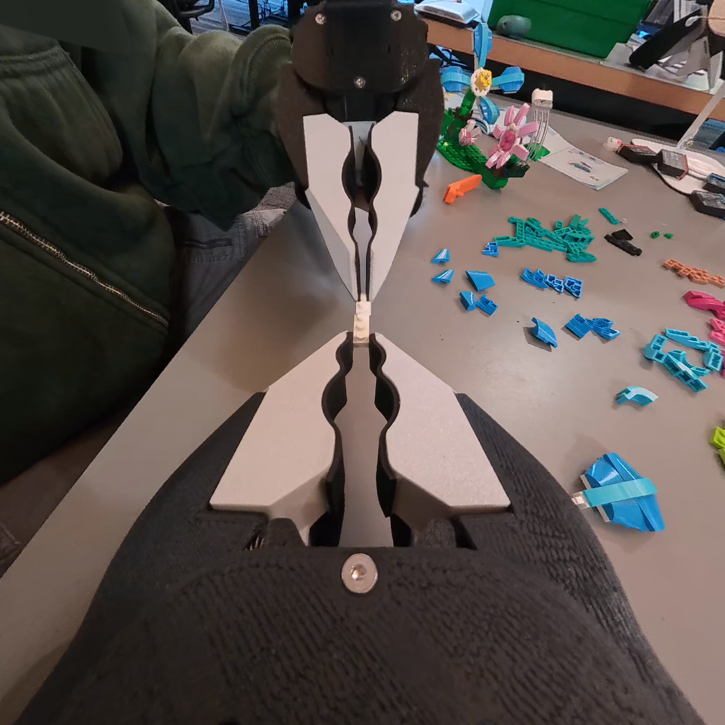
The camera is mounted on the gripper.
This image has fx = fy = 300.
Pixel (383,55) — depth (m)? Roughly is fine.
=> approx. 0.16 metres
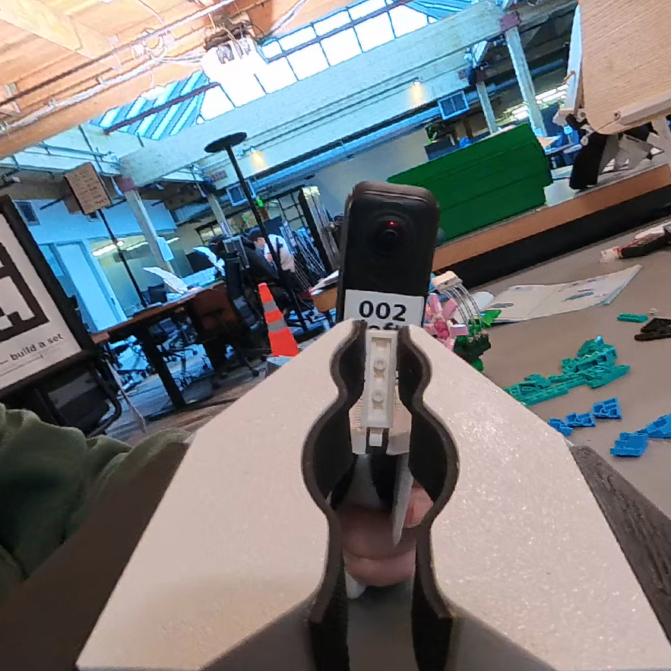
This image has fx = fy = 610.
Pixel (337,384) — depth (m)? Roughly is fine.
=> approx. 0.11 metres
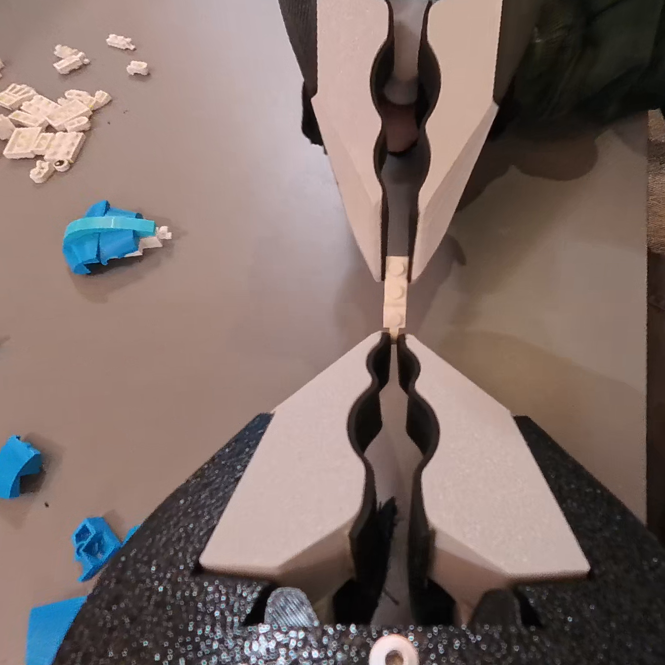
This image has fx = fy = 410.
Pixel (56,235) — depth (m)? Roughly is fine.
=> approx. 0.25 metres
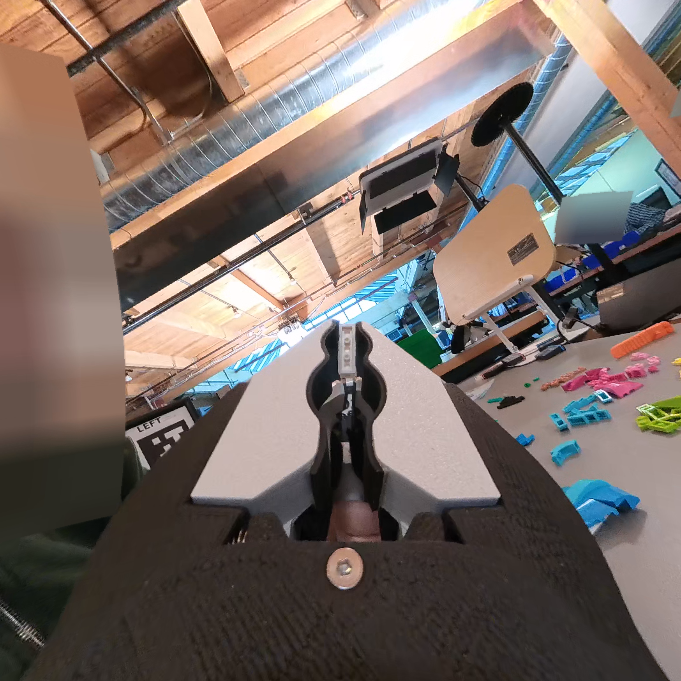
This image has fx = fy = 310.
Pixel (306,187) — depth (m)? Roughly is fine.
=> approx. 2.71 metres
